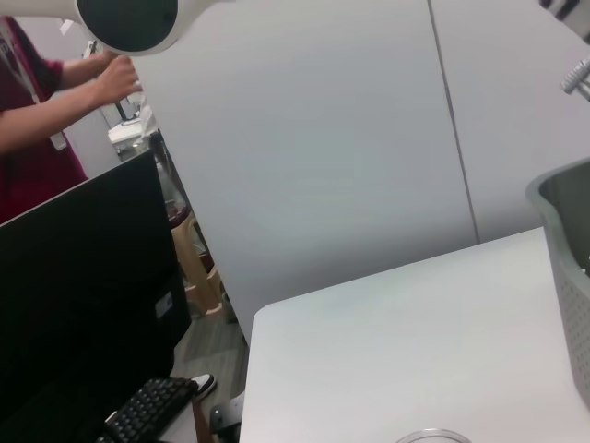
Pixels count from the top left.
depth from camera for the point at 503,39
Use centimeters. The point at 503,39 sits about 71.1 centimeters away.
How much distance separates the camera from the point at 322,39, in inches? Around 28.3 inches.
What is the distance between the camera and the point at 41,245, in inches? That's 29.1 inches.
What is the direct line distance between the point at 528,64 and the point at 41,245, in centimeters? It comes to 67.4 centimeters.
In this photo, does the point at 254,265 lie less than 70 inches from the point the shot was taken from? Yes.
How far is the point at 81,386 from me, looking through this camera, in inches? It's about 32.3 inches away.
